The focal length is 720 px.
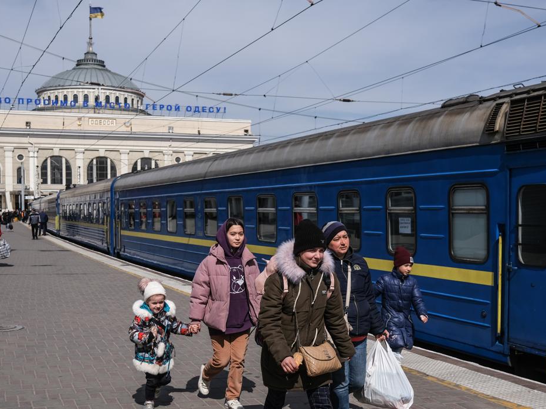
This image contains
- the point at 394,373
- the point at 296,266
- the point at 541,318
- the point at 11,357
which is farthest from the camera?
the point at 11,357

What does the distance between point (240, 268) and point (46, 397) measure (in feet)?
7.15

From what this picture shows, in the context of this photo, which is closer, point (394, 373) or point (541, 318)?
point (394, 373)

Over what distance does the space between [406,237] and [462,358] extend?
1699 mm

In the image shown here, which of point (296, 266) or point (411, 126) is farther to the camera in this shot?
point (411, 126)

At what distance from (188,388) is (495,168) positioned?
3962 mm

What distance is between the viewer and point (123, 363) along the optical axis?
814cm

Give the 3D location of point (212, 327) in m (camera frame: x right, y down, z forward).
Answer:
(-0.53, 1.09, 6.33)

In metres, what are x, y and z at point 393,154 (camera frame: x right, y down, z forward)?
(1.58, -0.66, 9.31)

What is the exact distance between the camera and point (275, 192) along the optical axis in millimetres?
12747

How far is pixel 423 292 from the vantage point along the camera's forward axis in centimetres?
874

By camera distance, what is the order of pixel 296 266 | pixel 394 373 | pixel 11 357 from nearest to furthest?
pixel 296 266 → pixel 394 373 → pixel 11 357

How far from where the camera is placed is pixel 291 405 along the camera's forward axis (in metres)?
6.39

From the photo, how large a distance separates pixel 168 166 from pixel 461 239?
519 inches

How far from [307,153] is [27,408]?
658 centimetres

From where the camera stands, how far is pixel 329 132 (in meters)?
11.5

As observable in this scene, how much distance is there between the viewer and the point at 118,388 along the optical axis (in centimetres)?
699

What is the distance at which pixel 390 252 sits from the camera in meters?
9.38

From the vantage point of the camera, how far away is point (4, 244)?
21156 mm

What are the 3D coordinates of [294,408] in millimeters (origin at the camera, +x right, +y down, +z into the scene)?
(191, 1796, 6290)

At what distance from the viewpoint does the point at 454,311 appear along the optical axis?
819 cm

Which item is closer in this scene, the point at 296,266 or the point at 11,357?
the point at 296,266

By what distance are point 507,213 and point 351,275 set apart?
2914mm
